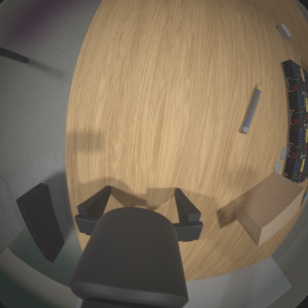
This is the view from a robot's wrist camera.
the box near 268,206 depth estimate = 12.7 cm
shallower of point 62,255 and the coin near 277,166 = the coin near 277,166
depth at point 129,157 = 15.9 cm
